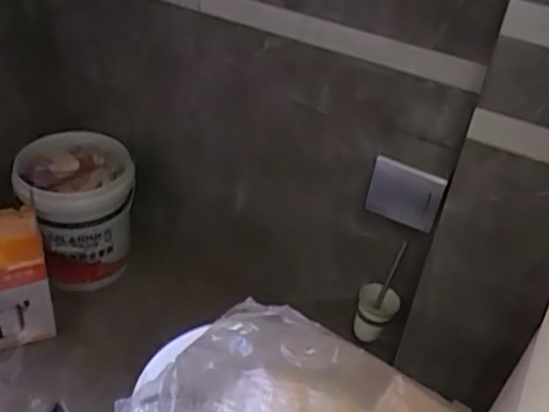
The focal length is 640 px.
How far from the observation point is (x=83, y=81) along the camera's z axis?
1.75 meters

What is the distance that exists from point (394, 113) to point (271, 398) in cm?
67.7

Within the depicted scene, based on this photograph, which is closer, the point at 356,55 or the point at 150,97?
the point at 356,55

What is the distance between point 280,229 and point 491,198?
717 millimetres

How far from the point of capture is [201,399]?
1.00 metres

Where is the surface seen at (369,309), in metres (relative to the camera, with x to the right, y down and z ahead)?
(0.242, 0.264, 1.635)

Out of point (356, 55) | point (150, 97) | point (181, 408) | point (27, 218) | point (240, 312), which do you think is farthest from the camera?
point (150, 97)

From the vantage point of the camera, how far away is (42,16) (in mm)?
1661

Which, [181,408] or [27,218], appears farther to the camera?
[27,218]

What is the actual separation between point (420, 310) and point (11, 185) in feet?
3.72

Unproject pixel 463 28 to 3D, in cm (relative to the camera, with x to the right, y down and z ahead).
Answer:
(35.5, -33.4, 120.7)

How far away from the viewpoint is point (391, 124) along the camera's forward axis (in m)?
1.40

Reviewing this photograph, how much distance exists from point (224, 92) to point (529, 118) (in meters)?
0.82

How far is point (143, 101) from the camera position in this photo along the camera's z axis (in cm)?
174.8

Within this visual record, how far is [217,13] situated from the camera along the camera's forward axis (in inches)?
59.50

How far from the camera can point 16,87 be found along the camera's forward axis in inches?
67.65

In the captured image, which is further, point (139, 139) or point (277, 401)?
point (139, 139)

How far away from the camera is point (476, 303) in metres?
1.36

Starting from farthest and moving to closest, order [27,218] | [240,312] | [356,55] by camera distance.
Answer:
1. [27,218]
2. [356,55]
3. [240,312]

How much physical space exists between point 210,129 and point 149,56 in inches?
9.69

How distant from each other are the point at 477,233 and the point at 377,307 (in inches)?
18.73

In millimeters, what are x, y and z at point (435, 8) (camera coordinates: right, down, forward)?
(305, -373, 1215)

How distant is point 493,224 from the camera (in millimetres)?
1244
